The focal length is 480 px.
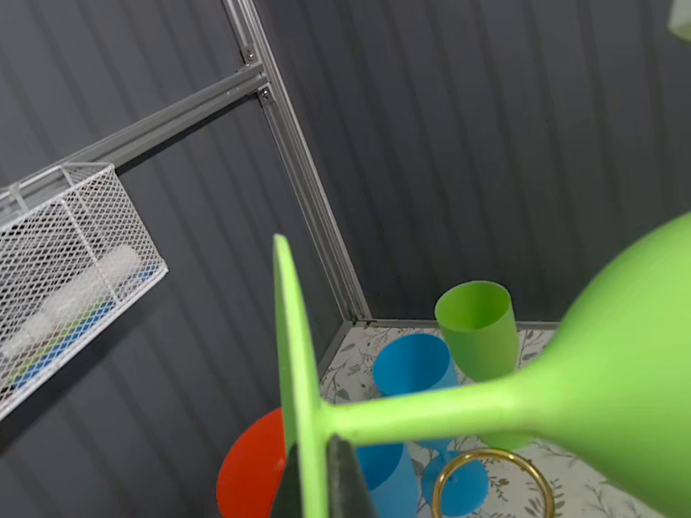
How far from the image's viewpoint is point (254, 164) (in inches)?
29.32

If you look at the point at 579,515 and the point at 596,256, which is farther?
the point at 596,256

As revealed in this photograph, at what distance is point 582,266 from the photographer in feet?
2.368

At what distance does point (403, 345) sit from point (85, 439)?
1.141 feet

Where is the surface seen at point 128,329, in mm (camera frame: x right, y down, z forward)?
(-251, 74, 552)

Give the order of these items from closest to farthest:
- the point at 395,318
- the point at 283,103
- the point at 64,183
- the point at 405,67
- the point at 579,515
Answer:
the point at 64,183 → the point at 579,515 → the point at 405,67 → the point at 283,103 → the point at 395,318

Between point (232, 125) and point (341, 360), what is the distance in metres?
0.398

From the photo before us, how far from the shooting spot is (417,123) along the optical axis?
0.701 m

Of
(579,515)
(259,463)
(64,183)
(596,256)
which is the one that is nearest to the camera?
(259,463)

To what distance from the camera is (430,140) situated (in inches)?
27.88

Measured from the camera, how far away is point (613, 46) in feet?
1.806

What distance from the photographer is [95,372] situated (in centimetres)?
51.8

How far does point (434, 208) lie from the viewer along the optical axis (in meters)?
0.768

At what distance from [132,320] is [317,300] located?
378 millimetres

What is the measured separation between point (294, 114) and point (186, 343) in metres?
0.384

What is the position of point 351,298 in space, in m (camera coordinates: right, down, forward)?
(0.010, 0.065, 0.935)

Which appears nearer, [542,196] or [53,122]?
[53,122]

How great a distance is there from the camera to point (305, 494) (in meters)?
0.077

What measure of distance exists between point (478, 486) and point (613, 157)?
1.336 ft

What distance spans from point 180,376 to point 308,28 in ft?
1.618

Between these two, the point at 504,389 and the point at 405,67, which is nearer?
the point at 504,389

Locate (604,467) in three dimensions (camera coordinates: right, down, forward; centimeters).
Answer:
(5.0, 3.7, 10.2)

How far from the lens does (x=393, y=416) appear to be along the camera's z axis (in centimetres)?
10.3
